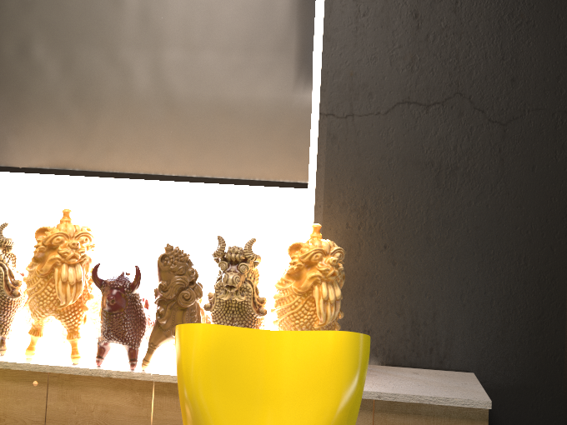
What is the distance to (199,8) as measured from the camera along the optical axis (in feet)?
12.1

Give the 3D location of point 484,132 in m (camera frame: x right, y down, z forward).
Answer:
(0.93, -0.37, 3.39)

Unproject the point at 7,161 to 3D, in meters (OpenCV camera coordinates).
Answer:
(-1.43, -0.26, 3.80)

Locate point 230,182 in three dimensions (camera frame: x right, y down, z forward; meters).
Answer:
(-0.27, -0.15, 3.72)

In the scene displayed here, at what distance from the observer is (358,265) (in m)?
3.47

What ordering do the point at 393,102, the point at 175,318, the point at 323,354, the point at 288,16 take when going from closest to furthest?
the point at 323,354 < the point at 175,318 < the point at 393,102 < the point at 288,16

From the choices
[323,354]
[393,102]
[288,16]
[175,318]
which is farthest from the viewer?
[288,16]

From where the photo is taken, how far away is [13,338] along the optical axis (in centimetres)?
356

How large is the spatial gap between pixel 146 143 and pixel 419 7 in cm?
151

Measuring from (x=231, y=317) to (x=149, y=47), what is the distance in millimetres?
1471

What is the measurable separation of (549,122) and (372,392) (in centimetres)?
145

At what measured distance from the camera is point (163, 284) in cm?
308

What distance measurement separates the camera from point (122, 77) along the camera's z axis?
12.2 ft

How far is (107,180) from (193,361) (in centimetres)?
188

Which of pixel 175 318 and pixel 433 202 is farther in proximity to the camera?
pixel 433 202

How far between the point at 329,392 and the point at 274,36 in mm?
1919

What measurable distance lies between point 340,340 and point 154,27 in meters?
2.03

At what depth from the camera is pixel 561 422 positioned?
11.3 ft

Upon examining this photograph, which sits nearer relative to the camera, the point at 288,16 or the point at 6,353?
the point at 6,353

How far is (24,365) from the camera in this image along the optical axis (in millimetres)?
3176

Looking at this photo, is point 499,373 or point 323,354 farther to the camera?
point 499,373

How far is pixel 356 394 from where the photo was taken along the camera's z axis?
244 cm

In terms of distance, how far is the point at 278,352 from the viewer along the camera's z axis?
8.16 feet
